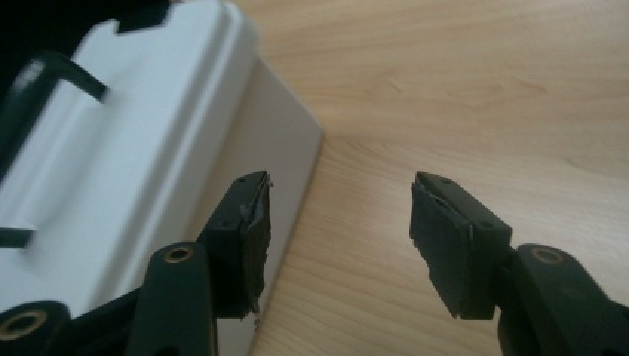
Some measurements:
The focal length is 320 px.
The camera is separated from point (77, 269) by 153 millimetres.
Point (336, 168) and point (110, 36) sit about 199 millimetres from each other.
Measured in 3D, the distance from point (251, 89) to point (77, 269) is 133 millimetres.
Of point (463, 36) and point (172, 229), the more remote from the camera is point (463, 36).
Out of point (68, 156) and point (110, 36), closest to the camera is point (68, 156).
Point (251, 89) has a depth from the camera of 202 millimetres.
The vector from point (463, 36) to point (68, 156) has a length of 297 millimetres.
